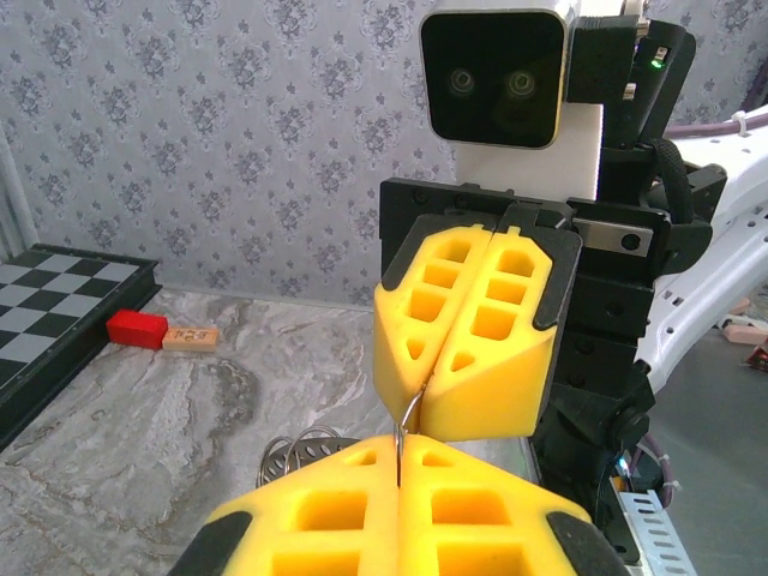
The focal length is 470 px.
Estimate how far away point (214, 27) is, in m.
0.569
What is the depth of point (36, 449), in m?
0.431
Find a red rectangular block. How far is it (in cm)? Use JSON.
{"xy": [132, 329], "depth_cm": 54.8}
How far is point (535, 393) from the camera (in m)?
0.122
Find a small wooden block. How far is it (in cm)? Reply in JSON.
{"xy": [180, 339], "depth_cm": 56.2}
